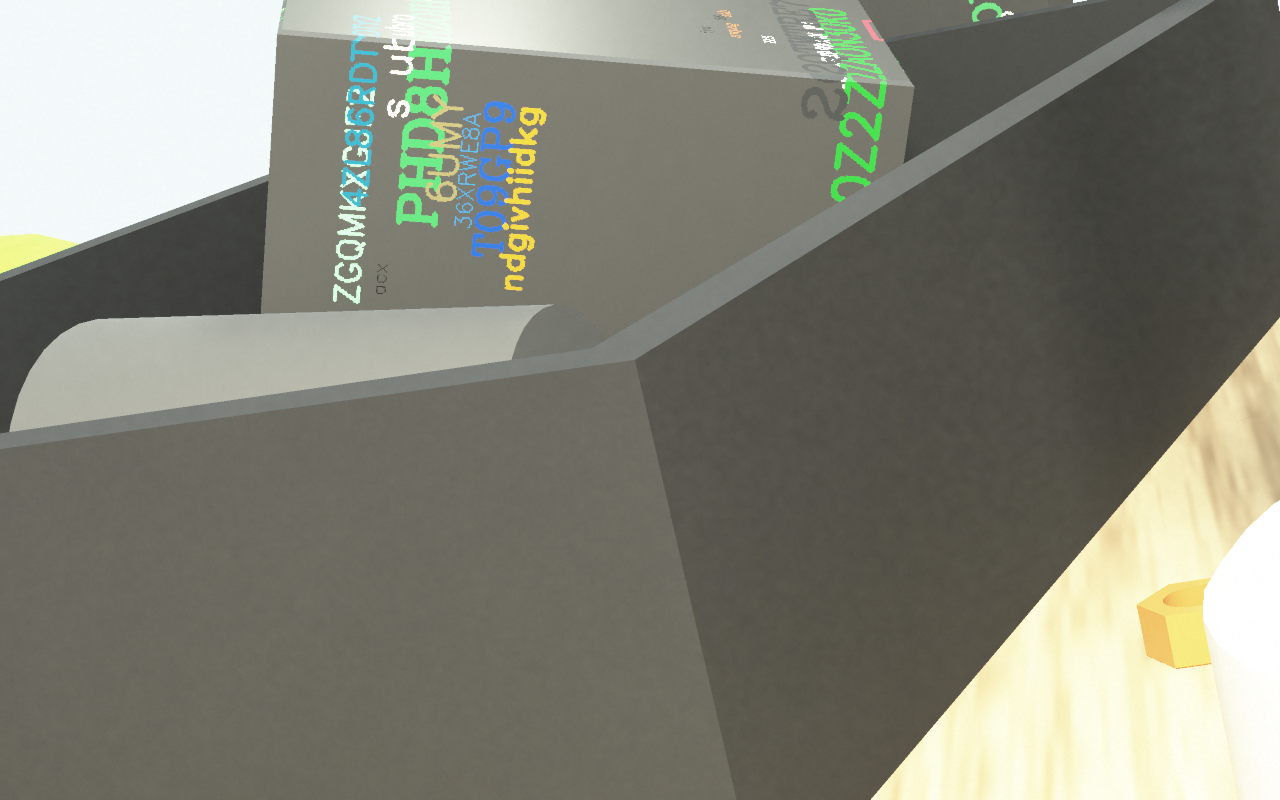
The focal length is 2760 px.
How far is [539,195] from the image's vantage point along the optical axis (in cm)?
53.3

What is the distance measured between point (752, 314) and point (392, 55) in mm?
170

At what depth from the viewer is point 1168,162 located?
22.31 inches

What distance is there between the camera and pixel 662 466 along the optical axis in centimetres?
34.2

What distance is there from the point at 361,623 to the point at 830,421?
7.4cm

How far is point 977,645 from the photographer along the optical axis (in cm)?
43.4

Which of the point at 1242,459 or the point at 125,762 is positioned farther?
the point at 1242,459

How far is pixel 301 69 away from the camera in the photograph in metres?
0.520

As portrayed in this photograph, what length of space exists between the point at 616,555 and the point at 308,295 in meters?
0.203

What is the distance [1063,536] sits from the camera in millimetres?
478

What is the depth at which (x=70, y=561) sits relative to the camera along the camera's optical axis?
15.08 inches

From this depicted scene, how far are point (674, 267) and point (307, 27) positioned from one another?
0.085m

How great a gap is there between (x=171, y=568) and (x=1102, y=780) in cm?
13.0

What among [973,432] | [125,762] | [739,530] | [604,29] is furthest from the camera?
[604,29]

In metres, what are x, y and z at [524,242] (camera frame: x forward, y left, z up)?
(0.536, 0.022, 0.031)

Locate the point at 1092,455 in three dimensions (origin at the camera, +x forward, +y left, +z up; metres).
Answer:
(0.498, -0.081, -0.010)

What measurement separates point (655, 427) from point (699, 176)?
0.650ft

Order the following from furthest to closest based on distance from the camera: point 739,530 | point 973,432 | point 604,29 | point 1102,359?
1. point 604,29
2. point 1102,359
3. point 973,432
4. point 739,530

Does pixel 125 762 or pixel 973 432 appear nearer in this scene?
pixel 125 762

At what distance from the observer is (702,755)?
1.147ft

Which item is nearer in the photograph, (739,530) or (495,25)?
(739,530)

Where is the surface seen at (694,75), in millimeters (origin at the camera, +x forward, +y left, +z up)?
(526, -10, 62)

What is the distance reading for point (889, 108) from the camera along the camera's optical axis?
1.744ft
